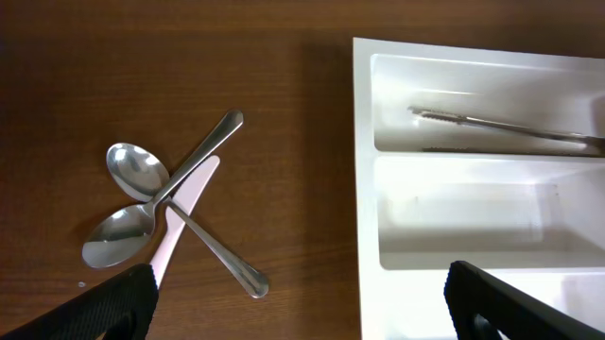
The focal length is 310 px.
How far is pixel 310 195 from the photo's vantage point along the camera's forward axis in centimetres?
30.8

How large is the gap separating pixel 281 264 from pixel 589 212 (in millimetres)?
319

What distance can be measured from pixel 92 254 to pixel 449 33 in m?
0.44

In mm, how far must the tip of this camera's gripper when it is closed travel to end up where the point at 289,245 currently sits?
204

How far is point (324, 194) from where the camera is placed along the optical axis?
1.015 feet

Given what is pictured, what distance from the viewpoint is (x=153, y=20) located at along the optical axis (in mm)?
332

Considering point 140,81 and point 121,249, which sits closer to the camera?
point 121,249

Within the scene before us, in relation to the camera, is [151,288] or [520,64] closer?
[151,288]

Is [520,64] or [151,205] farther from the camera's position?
[520,64]

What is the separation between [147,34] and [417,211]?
13.46 inches

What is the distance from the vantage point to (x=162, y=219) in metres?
0.28

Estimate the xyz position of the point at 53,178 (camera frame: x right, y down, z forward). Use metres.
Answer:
(-0.235, 0.007, 0.285)

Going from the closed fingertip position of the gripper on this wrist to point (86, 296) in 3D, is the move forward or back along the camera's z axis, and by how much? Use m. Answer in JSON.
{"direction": "back", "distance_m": 0.024}

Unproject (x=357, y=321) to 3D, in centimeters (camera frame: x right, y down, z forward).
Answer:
(5.1, 14.2, 28.7)

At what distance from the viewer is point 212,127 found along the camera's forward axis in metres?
0.31

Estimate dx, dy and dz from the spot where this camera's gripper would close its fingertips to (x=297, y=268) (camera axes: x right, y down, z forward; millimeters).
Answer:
(-5, 59, 196)

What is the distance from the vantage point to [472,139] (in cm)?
34.1

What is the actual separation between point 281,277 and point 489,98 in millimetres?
306

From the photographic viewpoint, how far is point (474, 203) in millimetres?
324

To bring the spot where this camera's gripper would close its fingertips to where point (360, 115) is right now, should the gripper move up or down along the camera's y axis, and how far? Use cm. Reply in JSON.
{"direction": "up", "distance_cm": 8.3}

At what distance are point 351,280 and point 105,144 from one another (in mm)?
272

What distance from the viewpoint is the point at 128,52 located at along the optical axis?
321 millimetres

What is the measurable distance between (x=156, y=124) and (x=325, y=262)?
216mm

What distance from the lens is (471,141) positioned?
1.117ft

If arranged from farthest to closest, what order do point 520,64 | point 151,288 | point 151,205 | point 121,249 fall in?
point 520,64 > point 151,205 > point 121,249 > point 151,288

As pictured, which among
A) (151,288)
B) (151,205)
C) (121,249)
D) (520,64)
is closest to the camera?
(151,288)

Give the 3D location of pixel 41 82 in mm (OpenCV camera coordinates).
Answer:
(-263, -88, 304)
